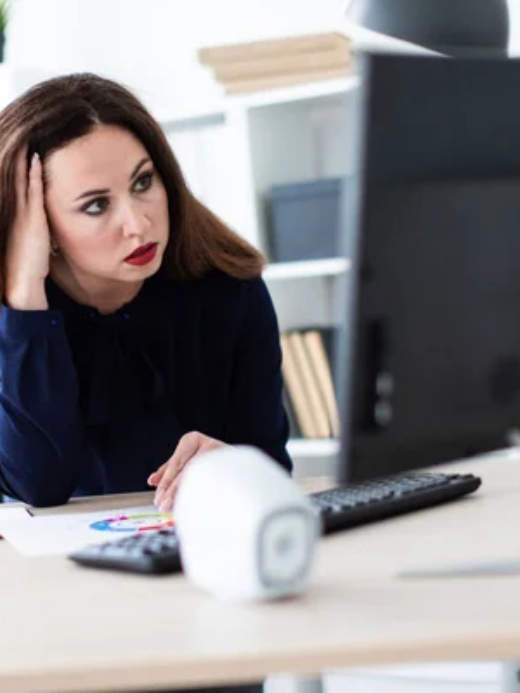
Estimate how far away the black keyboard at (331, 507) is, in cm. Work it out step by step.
Endpoints: (92, 567), (479, 476)
Real size ≈ 37.7 cm
Size in pixels = √((479 - 92)² + (567 - 476)²) = 398 px
Focal length ≈ 1140 px
Depth = focal length · real size / size in pixels = 1140 · 37.7 / 398 = 108.0 cm
